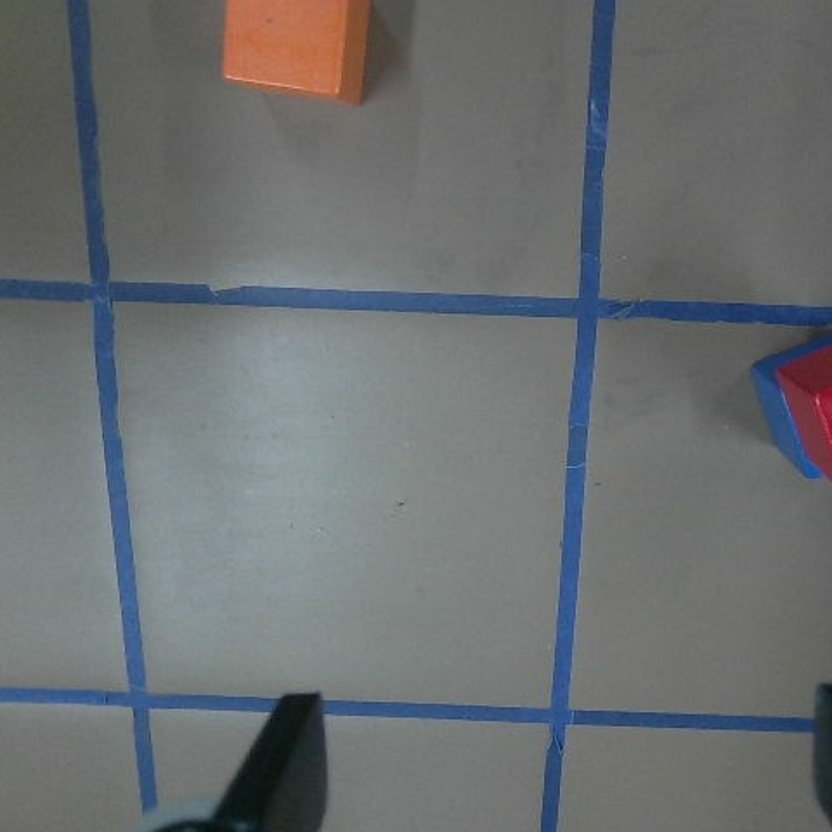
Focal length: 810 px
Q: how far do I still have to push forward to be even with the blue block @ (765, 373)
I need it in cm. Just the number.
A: 23.9
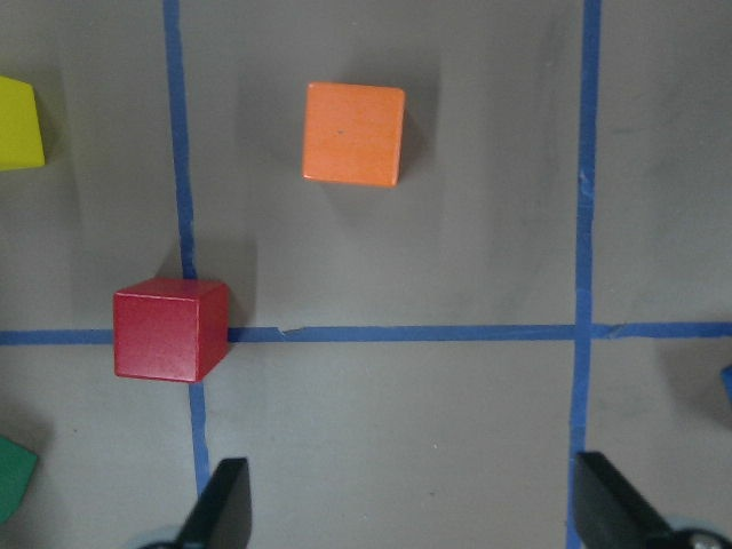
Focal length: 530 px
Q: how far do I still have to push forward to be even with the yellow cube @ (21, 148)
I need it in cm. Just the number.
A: 15.5
